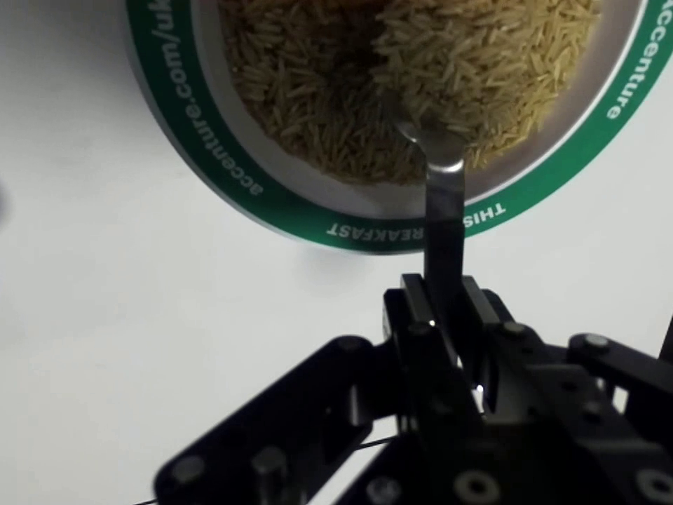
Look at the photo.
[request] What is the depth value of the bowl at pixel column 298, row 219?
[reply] 17.1 centimetres
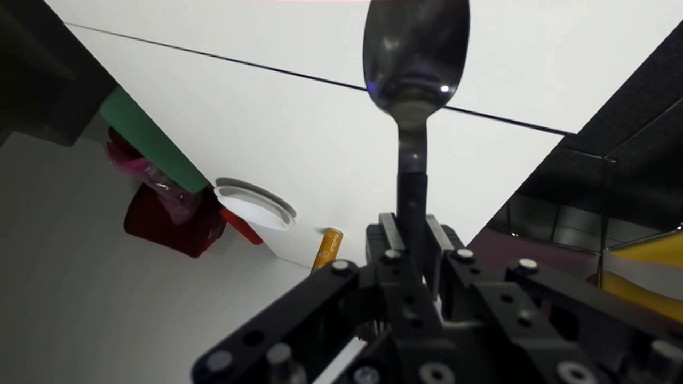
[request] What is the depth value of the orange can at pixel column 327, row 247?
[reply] 113.8 centimetres
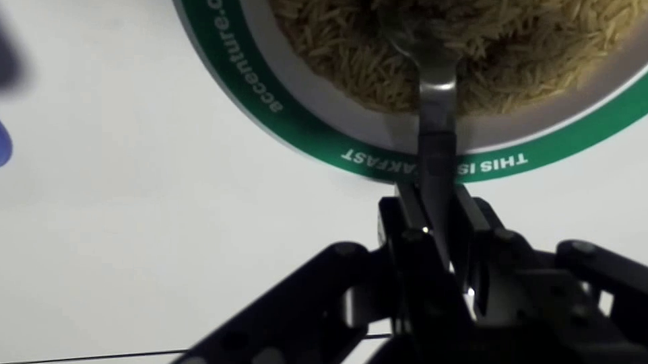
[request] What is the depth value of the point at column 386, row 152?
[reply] 16.5 centimetres
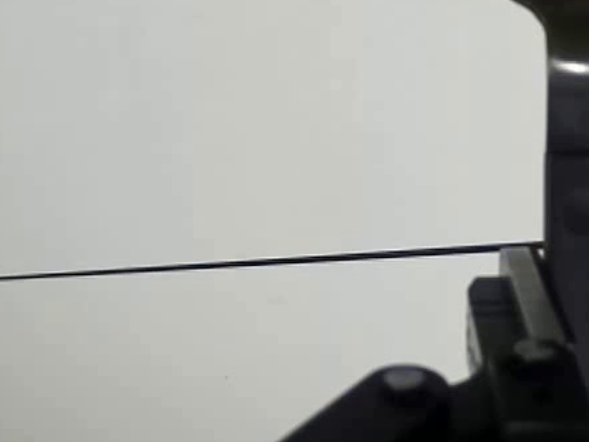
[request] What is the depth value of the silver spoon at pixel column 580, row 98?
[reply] 14.3 centimetres
